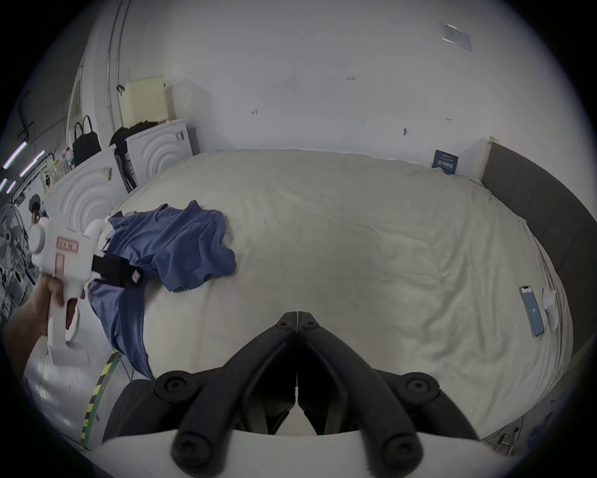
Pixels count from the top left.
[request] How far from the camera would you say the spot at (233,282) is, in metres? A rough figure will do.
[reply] About 0.27 m
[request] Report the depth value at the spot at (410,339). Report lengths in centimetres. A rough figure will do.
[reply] About 18 cm
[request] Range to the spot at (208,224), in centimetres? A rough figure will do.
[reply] About 36 cm
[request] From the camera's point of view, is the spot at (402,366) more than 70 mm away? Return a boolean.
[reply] True
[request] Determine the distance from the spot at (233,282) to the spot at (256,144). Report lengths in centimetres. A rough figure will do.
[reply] About 119 cm
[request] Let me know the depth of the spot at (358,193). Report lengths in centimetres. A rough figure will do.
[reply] About 45 cm
